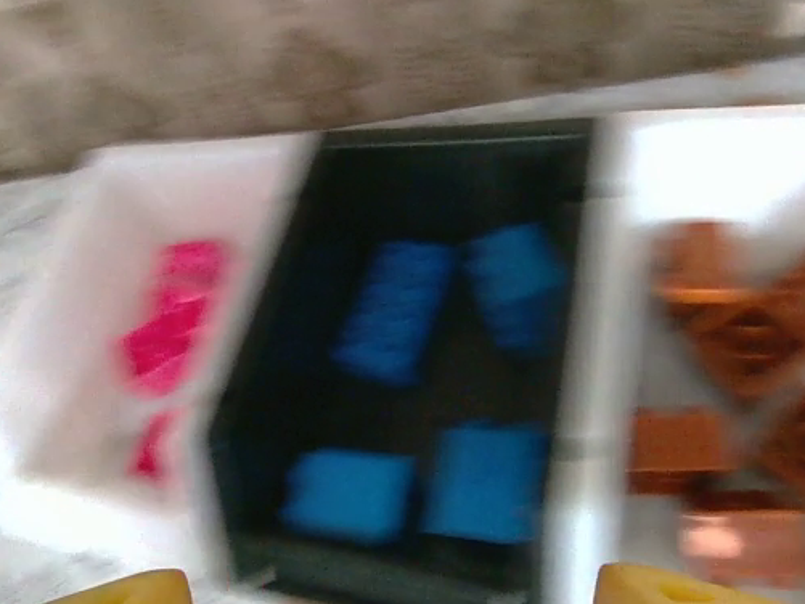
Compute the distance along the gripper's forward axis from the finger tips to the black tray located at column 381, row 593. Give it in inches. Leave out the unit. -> 3.4
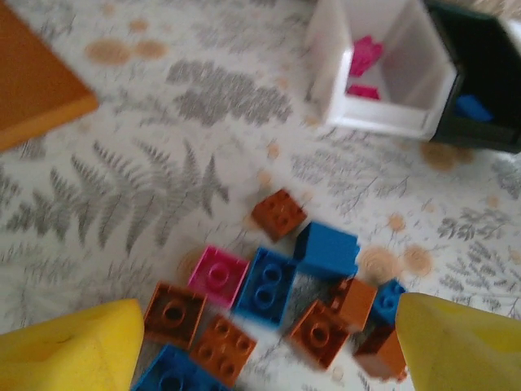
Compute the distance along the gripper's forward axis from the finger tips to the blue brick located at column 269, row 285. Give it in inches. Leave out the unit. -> 4.0
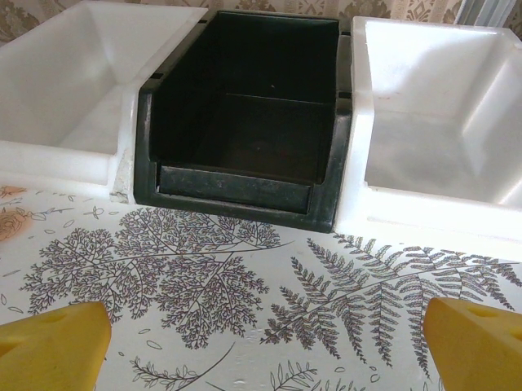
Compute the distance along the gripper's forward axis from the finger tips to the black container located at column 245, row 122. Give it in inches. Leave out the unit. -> 8.7
